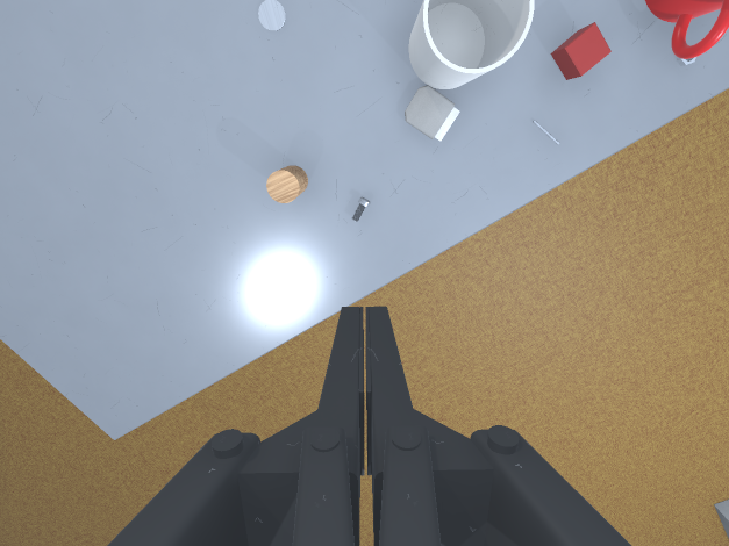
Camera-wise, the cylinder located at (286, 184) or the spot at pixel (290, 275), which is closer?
The cylinder located at (286, 184).

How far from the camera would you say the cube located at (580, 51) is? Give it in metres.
0.322 m.

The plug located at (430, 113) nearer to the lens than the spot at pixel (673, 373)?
Yes.

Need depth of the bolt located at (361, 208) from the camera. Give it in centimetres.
39.7 cm.

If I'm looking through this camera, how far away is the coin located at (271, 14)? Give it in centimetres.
34.1 cm.

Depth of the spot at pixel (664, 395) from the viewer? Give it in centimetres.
139.2 cm.

